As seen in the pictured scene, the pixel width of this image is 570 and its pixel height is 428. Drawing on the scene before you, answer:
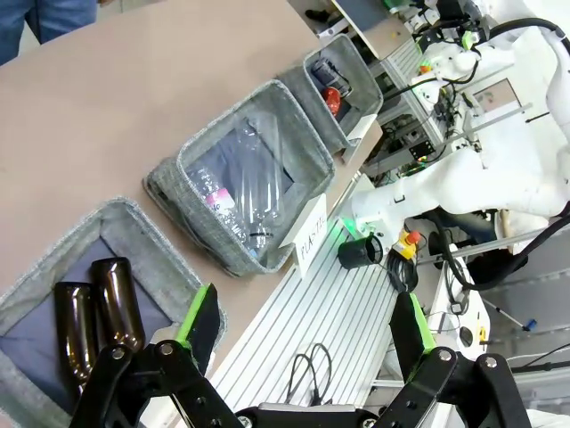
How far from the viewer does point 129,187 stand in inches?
17.95

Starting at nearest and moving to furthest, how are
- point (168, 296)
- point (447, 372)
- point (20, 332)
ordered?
point (447, 372), point (20, 332), point (168, 296)

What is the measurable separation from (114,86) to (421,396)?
2.011ft

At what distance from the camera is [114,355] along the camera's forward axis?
0.309 feet

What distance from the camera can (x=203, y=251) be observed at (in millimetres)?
501

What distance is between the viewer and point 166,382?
0.086 m

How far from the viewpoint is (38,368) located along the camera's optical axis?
27.4 cm

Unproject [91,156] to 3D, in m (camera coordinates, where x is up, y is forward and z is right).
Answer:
(0.098, 0.428, -0.283)

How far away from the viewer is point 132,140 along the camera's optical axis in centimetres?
49.1

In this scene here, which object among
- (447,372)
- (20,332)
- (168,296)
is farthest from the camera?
(168,296)

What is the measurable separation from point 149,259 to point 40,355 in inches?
7.49

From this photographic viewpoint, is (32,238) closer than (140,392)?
No

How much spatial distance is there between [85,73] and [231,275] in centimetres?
44.2

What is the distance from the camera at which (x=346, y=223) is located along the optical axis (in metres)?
0.909

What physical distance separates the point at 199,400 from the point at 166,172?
1.209 feet

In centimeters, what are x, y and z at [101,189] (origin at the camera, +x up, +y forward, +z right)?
(4.6, 42.4, -25.7)

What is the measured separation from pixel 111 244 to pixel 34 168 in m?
0.161

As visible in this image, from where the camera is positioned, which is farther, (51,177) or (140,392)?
(51,177)

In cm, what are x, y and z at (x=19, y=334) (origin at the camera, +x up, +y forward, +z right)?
(-13.3, 27.4, -30.2)

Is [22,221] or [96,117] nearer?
[22,221]

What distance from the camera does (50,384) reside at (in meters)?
0.275

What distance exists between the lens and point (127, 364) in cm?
9.1

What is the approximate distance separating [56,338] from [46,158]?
24.8cm
